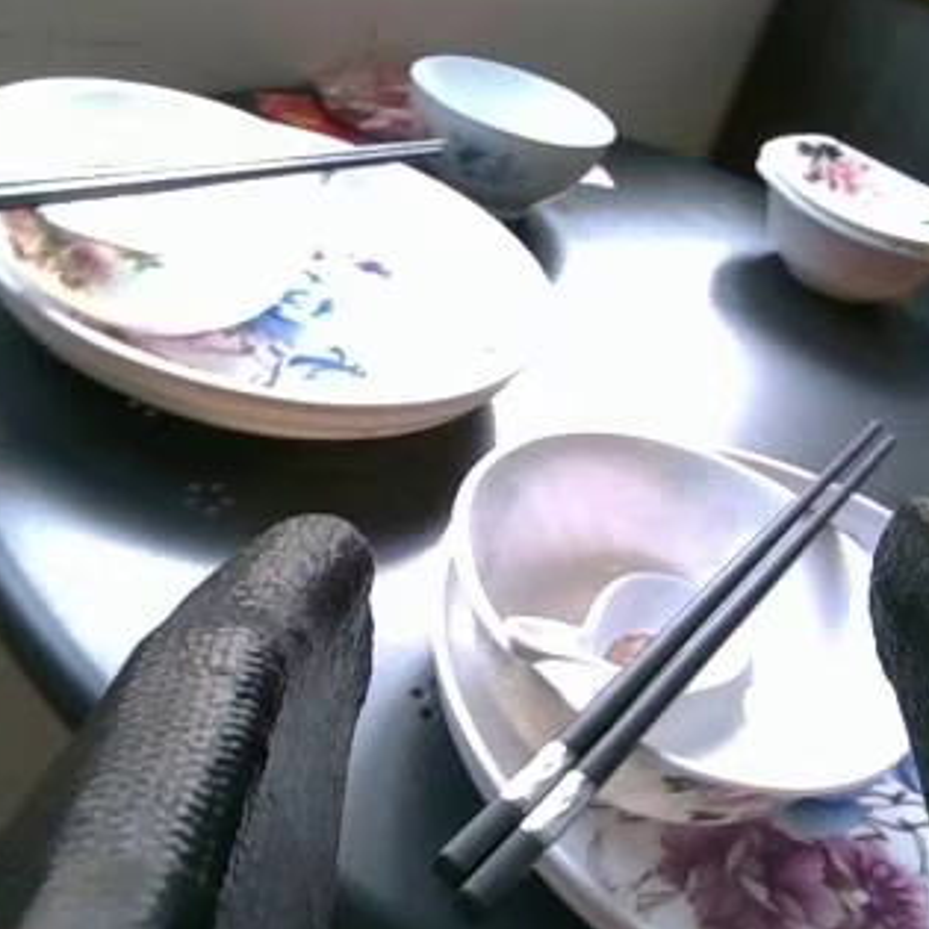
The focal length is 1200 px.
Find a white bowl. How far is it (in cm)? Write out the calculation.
Location: (523, 134)
Edge pixels: (410, 69), (577, 180)
Apparent size = √((577 − 410)² + (180 − 69)²) = 201 px
True size ≈ 9.7 cm
Distance = focal length × true size ÷ apparent size = 1200 × 9.7 ÷ 201 = 57.9 cm
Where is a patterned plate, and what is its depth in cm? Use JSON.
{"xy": [803, 921], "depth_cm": 30.5}
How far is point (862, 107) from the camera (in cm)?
82.5
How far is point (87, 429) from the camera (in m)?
0.377
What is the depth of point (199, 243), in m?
0.395
